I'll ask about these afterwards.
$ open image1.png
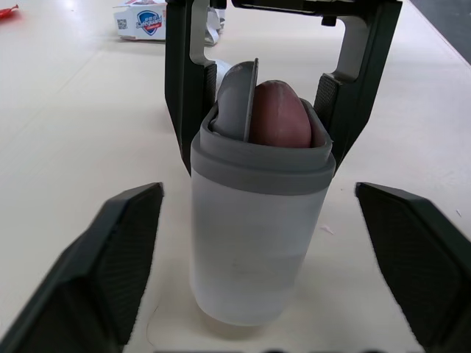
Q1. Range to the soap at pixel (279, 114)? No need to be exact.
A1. 8 centimeters

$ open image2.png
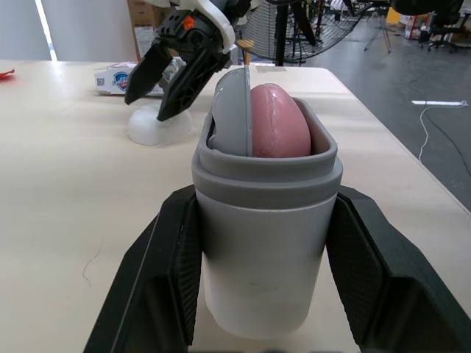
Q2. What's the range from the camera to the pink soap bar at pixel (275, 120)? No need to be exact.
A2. 8 centimeters

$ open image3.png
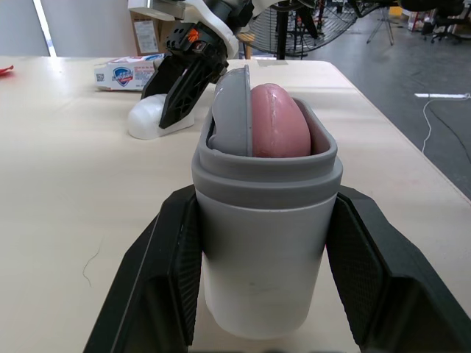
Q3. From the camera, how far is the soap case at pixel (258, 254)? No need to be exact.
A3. 8 centimeters

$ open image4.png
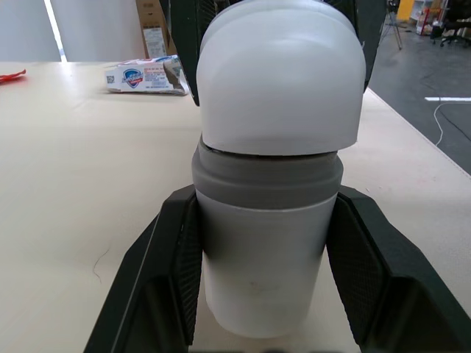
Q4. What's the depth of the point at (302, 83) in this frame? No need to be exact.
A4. 6 centimeters

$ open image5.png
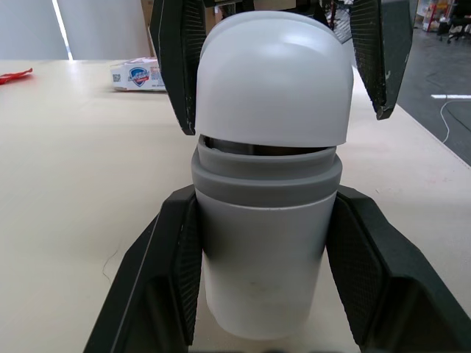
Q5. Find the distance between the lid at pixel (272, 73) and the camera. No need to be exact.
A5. 6 centimeters

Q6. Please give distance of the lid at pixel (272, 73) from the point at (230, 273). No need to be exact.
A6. 5 centimeters

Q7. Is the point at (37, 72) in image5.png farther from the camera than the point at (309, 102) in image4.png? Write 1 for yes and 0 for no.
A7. 1

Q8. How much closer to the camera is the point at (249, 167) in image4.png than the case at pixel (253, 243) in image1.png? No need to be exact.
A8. 2 centimeters

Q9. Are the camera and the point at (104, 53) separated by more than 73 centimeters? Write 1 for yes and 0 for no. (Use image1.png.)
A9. 0

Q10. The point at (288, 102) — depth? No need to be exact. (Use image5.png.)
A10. 6 centimeters

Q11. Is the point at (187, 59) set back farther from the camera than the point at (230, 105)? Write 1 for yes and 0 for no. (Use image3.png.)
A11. 1

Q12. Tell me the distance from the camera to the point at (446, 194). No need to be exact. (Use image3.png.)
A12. 22 centimeters

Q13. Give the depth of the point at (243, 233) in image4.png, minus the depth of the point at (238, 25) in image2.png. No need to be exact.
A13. -22 centimeters

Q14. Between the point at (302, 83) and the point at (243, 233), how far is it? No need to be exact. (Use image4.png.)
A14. 4 centimeters

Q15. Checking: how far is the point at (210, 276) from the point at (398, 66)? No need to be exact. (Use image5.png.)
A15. 9 centimeters

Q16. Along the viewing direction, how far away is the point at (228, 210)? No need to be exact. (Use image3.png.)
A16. 7 centimeters

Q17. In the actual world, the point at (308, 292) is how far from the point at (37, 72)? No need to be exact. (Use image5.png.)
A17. 62 centimeters

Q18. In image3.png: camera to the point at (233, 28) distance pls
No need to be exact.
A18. 30 centimeters

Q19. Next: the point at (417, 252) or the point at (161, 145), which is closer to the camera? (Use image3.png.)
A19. the point at (417, 252)

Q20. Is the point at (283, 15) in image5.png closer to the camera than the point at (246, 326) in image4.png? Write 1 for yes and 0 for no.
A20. 1

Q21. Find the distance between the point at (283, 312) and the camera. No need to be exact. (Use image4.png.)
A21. 9 centimeters

